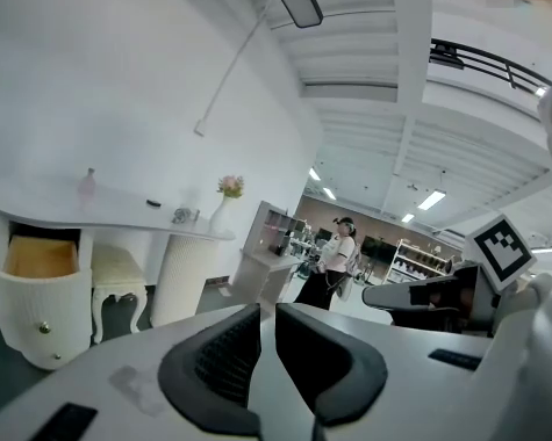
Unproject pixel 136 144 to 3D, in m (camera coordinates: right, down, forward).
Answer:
(-0.790, -0.437, 0.780)

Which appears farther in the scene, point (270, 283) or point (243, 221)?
point (270, 283)

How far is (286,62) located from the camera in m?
1.481

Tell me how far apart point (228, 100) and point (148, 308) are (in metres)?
1.659

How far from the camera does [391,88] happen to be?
4.466ft

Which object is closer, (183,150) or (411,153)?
(183,150)

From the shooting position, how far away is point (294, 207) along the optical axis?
2761 mm

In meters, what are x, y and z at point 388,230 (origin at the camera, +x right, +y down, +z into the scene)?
(3.471, 0.311, 4.963)

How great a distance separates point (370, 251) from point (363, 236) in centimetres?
59.9

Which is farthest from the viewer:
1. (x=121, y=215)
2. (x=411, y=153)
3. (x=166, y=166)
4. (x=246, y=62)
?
(x=411, y=153)

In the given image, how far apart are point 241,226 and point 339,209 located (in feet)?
13.619

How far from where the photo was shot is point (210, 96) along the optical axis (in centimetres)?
104.0

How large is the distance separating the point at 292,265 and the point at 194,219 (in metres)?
1.602

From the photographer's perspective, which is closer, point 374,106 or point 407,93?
point 407,93

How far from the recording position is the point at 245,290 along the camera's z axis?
186.5cm

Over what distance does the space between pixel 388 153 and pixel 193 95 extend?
116.56 inches

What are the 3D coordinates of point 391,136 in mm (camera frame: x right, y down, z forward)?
(1673, -1199, 2163)

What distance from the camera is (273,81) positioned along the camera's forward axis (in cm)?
146.1

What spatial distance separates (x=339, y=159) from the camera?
11.786 feet

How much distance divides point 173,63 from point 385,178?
4063 mm

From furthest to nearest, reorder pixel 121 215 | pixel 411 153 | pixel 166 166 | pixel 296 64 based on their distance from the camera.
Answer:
pixel 411 153 > pixel 296 64 > pixel 166 166 > pixel 121 215

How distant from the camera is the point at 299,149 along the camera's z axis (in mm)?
2280

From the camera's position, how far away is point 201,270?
93.5 cm
